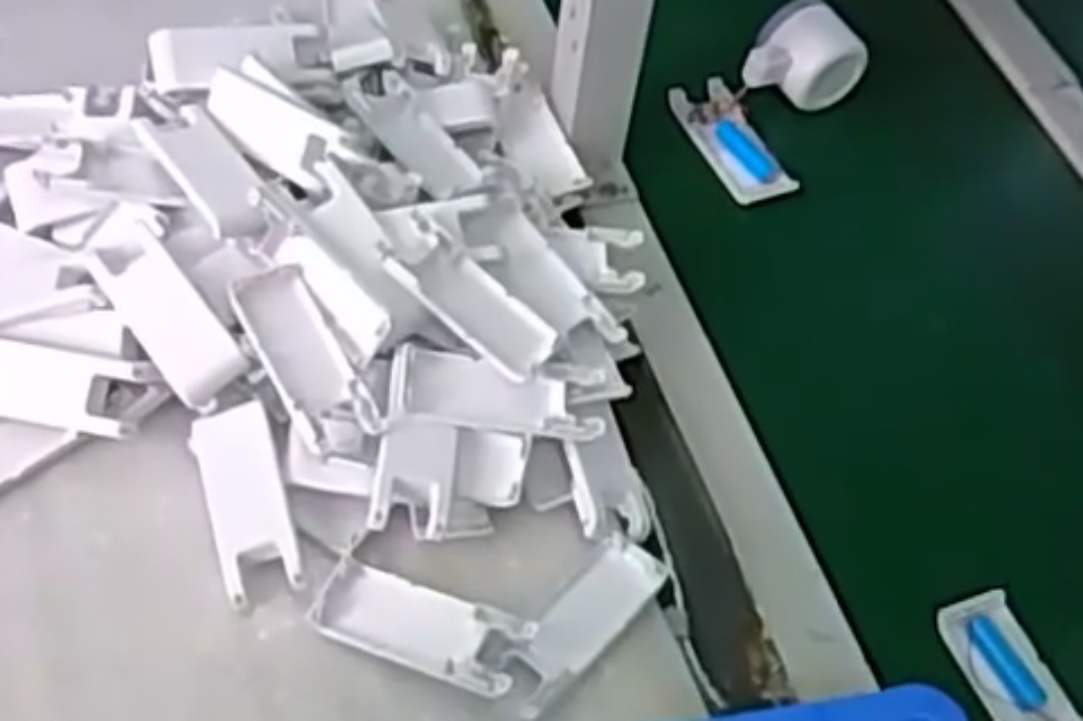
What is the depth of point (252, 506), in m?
0.65
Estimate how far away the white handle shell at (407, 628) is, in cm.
63.3
